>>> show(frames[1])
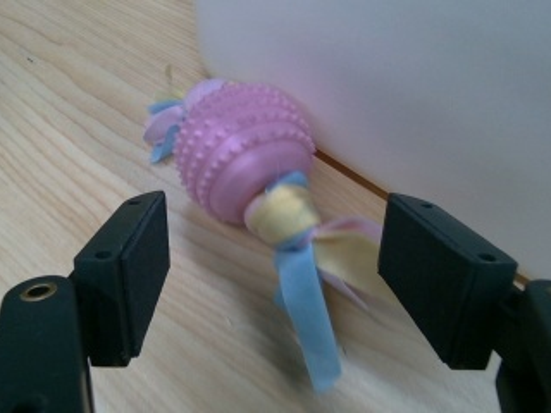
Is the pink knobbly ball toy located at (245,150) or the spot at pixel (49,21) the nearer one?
pink knobbly ball toy located at (245,150)
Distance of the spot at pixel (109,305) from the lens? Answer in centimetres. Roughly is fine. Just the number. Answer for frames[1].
7
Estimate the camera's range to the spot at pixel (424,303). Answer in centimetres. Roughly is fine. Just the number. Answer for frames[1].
9
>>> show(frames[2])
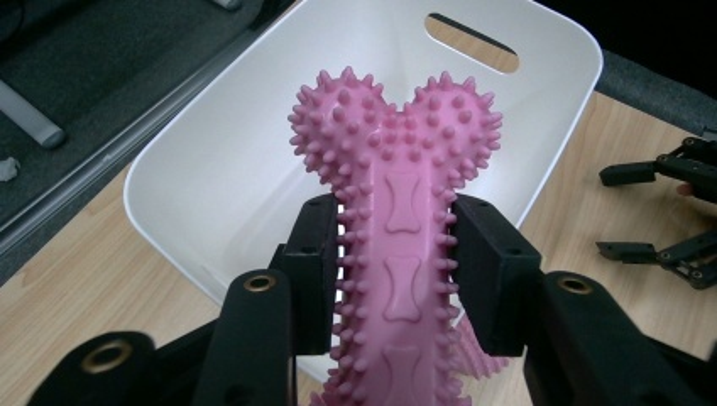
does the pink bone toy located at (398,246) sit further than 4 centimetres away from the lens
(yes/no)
Yes
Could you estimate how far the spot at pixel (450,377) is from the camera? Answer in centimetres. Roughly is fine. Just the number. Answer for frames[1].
15
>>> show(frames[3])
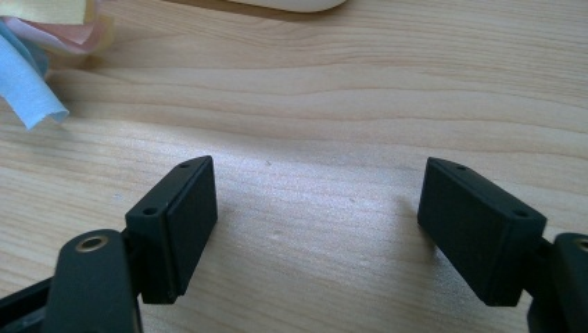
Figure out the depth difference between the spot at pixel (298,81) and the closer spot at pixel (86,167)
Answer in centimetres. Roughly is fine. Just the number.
2
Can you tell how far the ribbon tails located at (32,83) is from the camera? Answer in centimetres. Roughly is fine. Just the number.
10
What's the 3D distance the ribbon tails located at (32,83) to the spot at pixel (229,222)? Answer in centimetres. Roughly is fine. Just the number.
8
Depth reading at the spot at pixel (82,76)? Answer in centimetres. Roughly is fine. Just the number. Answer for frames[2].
121
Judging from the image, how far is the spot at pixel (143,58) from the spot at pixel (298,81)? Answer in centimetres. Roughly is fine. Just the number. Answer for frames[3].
7
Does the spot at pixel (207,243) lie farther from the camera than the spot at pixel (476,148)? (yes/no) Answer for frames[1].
Yes
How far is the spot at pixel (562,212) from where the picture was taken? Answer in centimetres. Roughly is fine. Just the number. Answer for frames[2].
34
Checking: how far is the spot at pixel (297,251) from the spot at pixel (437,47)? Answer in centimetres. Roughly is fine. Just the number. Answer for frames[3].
12
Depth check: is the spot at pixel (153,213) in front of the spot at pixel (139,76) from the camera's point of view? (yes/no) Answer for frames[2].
Yes
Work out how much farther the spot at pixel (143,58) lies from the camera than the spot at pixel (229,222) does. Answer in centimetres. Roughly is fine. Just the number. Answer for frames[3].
4
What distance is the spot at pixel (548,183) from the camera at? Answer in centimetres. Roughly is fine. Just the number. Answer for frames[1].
13
